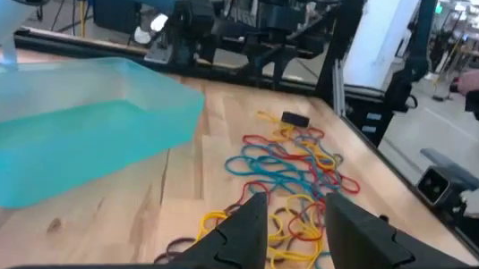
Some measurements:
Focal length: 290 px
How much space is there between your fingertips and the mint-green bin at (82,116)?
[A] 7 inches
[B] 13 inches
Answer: B
